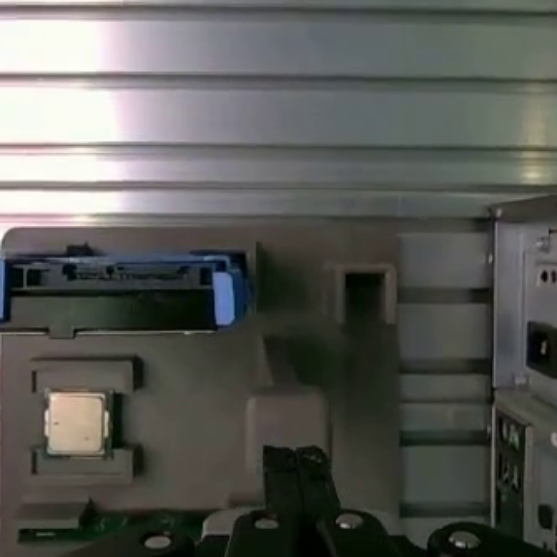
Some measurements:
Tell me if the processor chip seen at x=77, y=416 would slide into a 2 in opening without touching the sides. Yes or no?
Yes
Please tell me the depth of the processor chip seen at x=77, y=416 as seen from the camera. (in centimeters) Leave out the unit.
34.3
